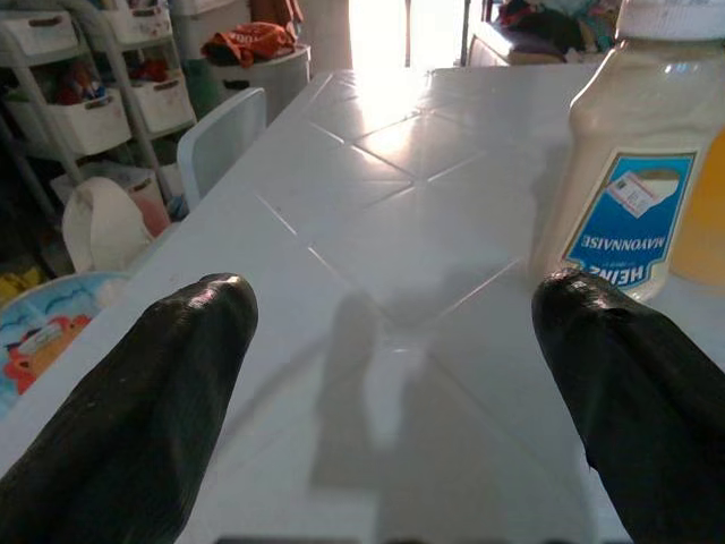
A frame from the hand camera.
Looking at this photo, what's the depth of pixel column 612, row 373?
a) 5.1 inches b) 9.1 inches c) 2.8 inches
c) 2.8 inches
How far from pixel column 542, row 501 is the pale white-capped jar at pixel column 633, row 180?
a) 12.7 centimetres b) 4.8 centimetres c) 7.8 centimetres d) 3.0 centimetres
a) 12.7 centimetres
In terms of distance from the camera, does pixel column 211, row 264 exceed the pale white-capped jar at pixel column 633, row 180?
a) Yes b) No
a) Yes
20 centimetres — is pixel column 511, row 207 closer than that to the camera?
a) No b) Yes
a) No
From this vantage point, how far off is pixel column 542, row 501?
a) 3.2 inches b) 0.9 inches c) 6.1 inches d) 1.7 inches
c) 6.1 inches
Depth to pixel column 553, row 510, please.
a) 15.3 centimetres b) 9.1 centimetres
a) 15.3 centimetres
